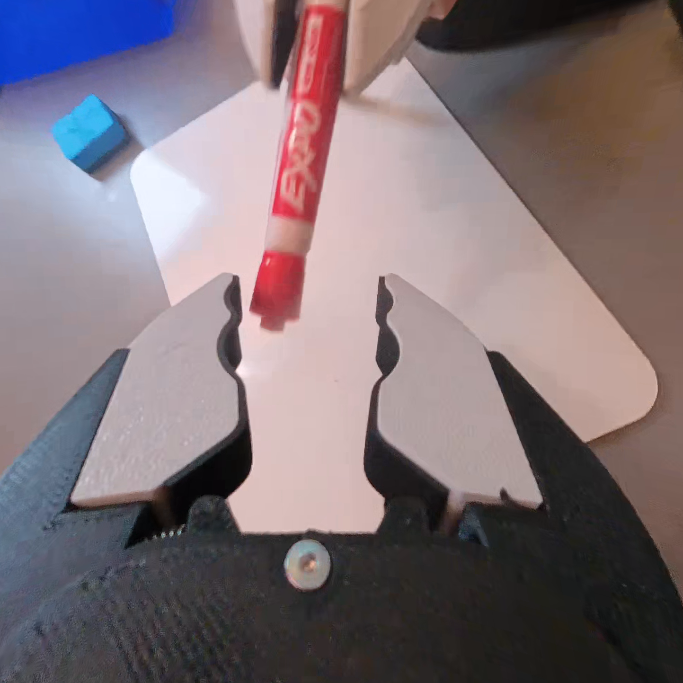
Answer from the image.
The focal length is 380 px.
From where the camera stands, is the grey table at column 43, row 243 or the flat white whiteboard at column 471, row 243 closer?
flat white whiteboard

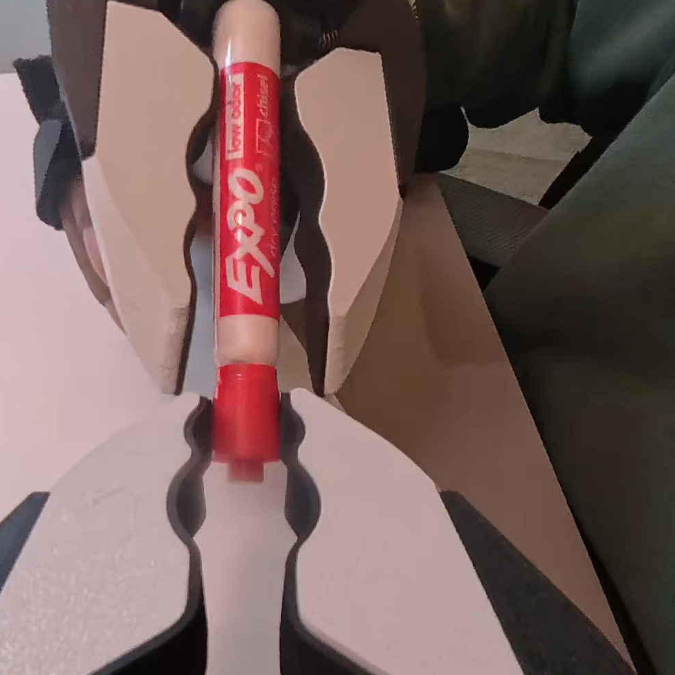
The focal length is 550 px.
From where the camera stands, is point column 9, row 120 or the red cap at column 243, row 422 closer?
red cap at column 243, row 422

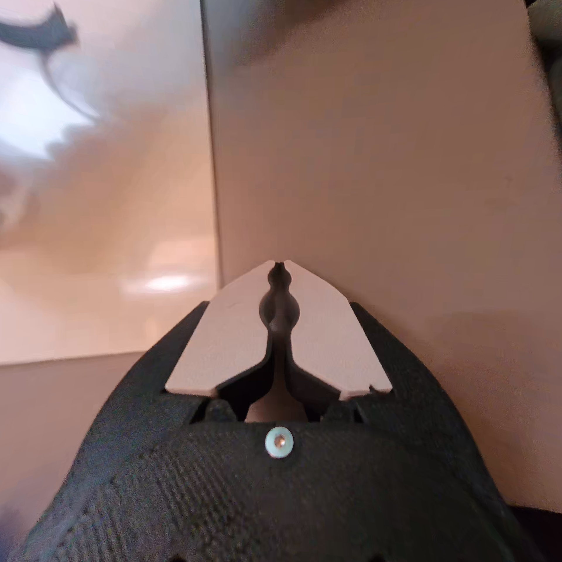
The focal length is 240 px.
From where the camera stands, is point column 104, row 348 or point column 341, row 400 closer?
point column 341, row 400

